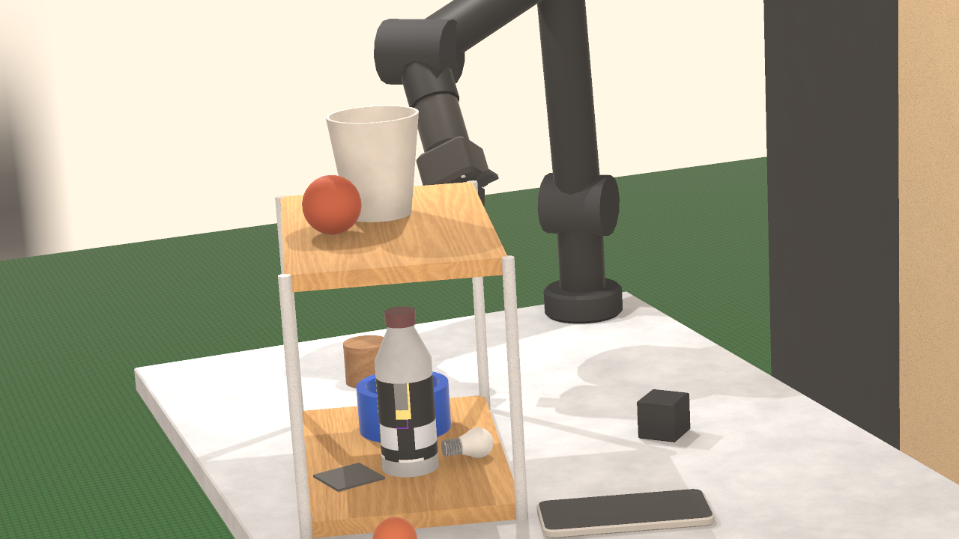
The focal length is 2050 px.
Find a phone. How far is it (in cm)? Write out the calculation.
Position in the image: (625, 513)
Edge pixels: (540, 520), (709, 506)
Apparent size = sqrt((709 - 540)**2 + (520 - 506)**2) = 170 px
Physical size ~ 15.7 cm
Depth = focal length * physical size / apparent size = 2050 * 15.7 / 170 = 189.3 cm
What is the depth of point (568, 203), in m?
2.479
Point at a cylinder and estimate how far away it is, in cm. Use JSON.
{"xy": [360, 358], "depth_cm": 229.9}
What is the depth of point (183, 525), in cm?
419.6
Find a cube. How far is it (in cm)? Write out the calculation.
Position in the image: (663, 415)
Edge pixels: (637, 415), (689, 415)
Apparent size = 689 - 637 = 52 px
Physical size ~ 5.4 cm
Depth = focal length * physical size / apparent size = 2050 * 5.4 / 52 = 212.9 cm
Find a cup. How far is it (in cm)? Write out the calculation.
Position in the image: (377, 157)
Edge pixels: (336, 163), (414, 163)
Apparent size = 414 - 336 = 78 px
Physical size ~ 7.6 cm
Depth = focal length * physical size / apparent size = 2050 * 7.6 / 78 = 199.7 cm
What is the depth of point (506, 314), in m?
1.851
